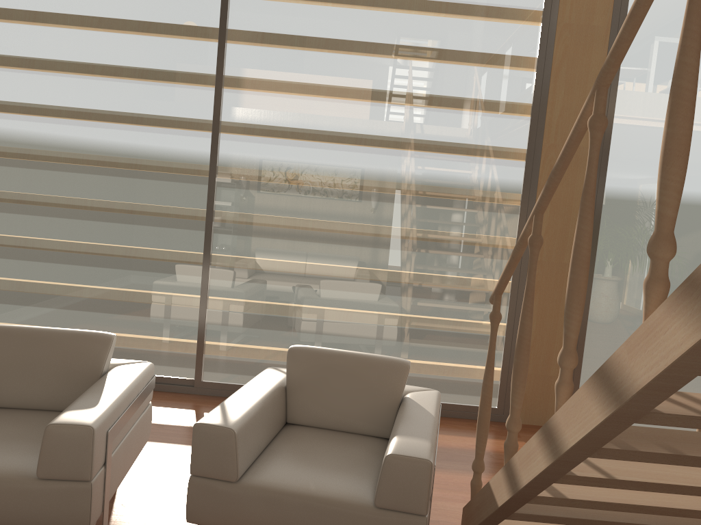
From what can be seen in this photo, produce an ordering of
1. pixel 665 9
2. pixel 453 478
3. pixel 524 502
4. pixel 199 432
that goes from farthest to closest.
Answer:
1. pixel 665 9
2. pixel 453 478
3. pixel 199 432
4. pixel 524 502

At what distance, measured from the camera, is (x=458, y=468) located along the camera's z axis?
344 cm

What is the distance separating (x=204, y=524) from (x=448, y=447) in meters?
1.89

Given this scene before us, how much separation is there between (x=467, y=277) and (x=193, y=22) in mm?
2542

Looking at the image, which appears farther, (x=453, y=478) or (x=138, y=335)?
(x=138, y=335)

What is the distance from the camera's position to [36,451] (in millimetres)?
2274

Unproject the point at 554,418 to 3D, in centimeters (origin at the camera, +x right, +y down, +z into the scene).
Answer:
(56, 43, 166)

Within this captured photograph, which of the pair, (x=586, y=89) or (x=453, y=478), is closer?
(x=453, y=478)

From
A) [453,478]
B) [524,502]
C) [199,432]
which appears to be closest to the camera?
[524,502]

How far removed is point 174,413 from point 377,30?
2.85 meters

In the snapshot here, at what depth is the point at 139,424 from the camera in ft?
9.02

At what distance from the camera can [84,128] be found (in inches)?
163

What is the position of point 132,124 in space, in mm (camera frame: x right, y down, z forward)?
(-1490, -947, 4148)

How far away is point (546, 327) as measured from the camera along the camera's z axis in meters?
4.23

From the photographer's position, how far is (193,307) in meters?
4.26

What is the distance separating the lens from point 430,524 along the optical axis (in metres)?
2.79

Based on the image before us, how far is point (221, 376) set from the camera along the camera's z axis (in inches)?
168

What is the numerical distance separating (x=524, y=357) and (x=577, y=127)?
0.80m

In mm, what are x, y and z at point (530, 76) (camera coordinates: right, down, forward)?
(1213, -1255, 4084)

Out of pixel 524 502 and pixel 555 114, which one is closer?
pixel 524 502

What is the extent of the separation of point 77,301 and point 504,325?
3.00 metres

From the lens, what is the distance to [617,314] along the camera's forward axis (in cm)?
424

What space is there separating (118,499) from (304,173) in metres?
2.31
